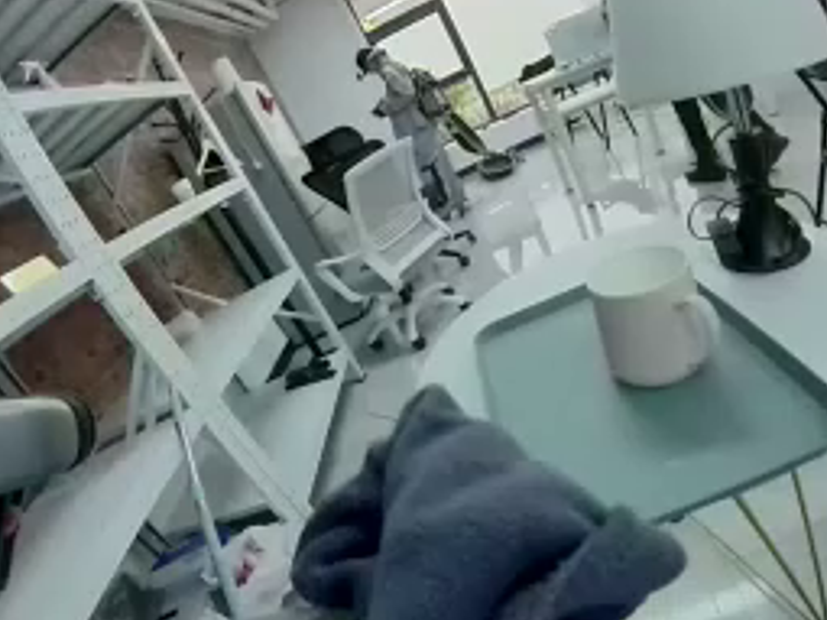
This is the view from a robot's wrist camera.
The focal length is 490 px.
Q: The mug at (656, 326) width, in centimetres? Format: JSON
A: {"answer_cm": 8.3}
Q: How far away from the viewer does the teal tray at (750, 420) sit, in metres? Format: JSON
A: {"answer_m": 0.296}
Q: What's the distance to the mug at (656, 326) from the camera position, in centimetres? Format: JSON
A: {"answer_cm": 33.6}
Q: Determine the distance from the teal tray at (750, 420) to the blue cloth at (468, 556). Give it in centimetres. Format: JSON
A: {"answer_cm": 31.2}
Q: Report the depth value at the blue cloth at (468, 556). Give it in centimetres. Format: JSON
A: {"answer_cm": 8.7}
